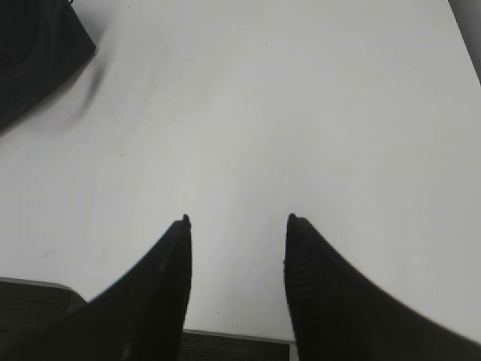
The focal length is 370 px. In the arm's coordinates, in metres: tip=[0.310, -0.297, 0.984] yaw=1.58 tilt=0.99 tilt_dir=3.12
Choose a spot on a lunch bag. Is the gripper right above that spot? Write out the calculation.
Lunch bag: pixel (37, 60)
Going straight down, the gripper lands at: (221, 337)
Offset right in the image ≈ -0.187 m
Offset up in the image ≈ 0.249 m
Image right, in the arm's axes = (cos(yaw), sin(yaw)) = (cos(1.58), sin(1.58)) = (-0.009, 1.000)
Image up, in the arm's axes = (-sin(yaw), cos(yaw)) = (-1.000, -0.009)
Move = offset right × image right + offset up × image up = -0.187 × (-0.009, 1.000) + 0.249 × (-1.000, -0.009) = (-0.247, -0.189) m
New position = tip + move = (0.310, -0.297) + (-0.247, -0.189) = (0.063, -0.486) m
Distance to move = √((-0.247)² + (-0.189)²) = 0.311 m
Lined up (within 0.02 m)? 0.311 ≥ 0.02, so no
